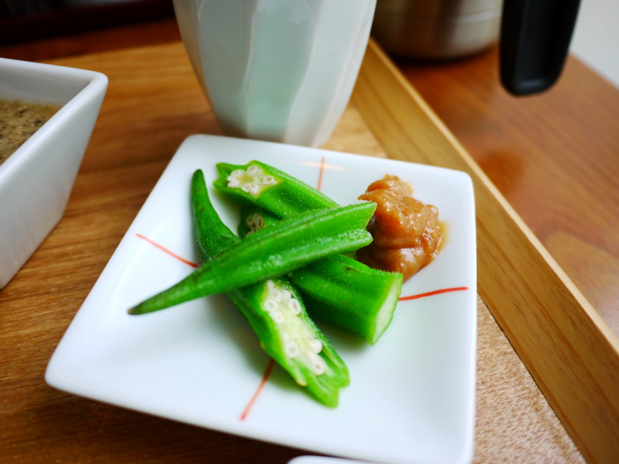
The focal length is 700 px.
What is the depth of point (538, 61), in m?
0.216
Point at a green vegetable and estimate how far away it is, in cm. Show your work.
Position in the image: (272, 253)
Edge pixels: (128, 311), (375, 205)
Apparent span = √((375 − 128)² + (311 − 205)²) = 269 px
Actual span ≈ 6.2 cm
Depth = focal length × actual span / apparent span = 700 × 6.2 / 269 = 16.1 cm
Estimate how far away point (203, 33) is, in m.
0.180
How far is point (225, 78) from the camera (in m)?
0.193
